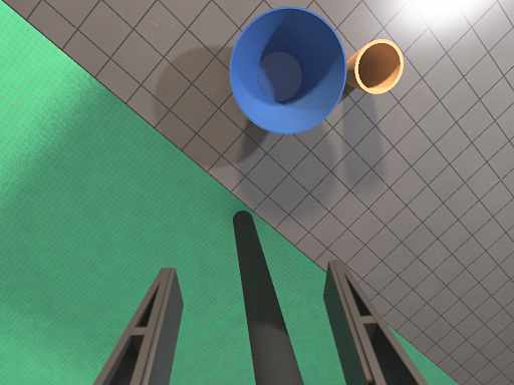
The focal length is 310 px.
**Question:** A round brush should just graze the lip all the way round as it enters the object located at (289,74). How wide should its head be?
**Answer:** ~13.0 cm.

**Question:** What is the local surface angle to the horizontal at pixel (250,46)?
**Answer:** ~59°.

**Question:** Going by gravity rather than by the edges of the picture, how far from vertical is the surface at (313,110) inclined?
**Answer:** ~31°.

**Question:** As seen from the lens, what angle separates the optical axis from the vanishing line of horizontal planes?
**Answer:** ~71°.

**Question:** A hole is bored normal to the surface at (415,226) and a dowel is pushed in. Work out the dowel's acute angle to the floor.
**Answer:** ~90°.

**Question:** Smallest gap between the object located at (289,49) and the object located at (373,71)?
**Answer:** ~0.8 cm.

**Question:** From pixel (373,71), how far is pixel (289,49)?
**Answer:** ~11.4 cm.

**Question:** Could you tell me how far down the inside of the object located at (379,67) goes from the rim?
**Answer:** ~6.3 cm.

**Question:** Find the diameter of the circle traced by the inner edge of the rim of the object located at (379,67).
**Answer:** ~5.1 cm.

